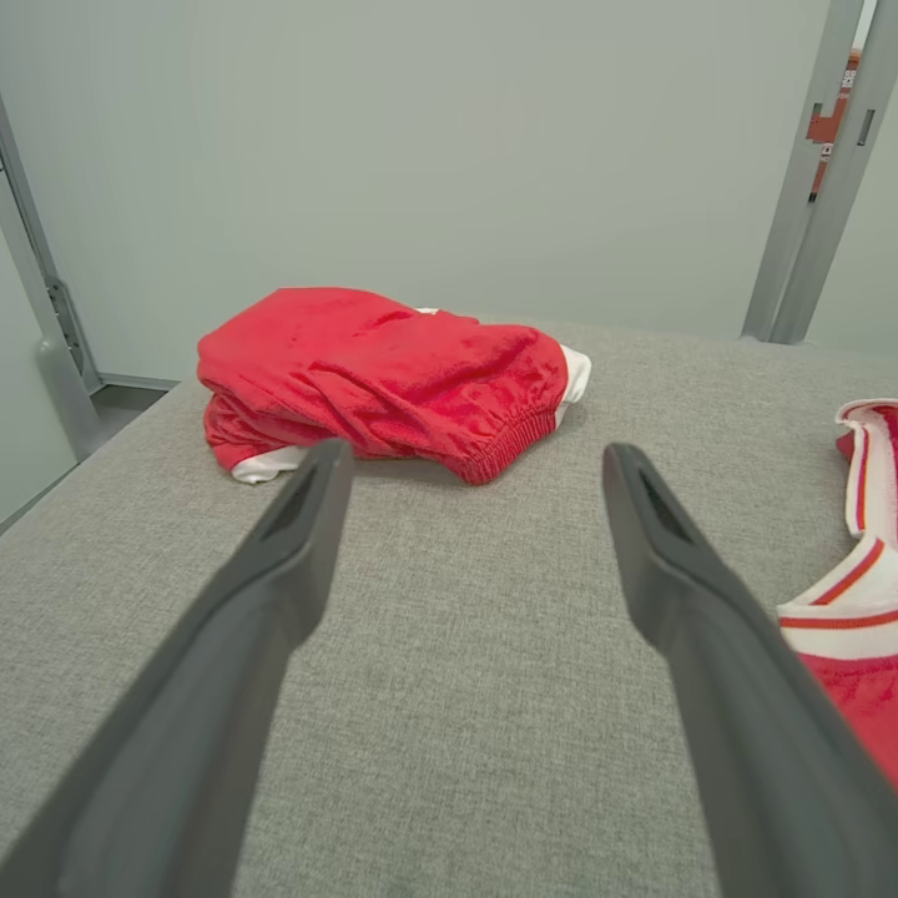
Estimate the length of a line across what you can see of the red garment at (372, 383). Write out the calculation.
Actual size ≈ 18.1 cm
Opposite edges: (197, 374), (563, 394)
Apparent size = √((563 − 197)² + (394 − 374)²) = 367 px
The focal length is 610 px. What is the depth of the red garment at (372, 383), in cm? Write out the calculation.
Distance = focal length × actual size ÷ apparent size = 610 × 18.1 ÷ 367 = 30.1 cm
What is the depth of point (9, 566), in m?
0.271
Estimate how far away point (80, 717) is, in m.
0.205
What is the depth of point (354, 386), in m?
0.288
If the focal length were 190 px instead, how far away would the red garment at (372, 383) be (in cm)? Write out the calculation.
Distance = focal length × actual size ÷ apparent size = 190 × 18.1 ÷ 367 = 9.4 cm
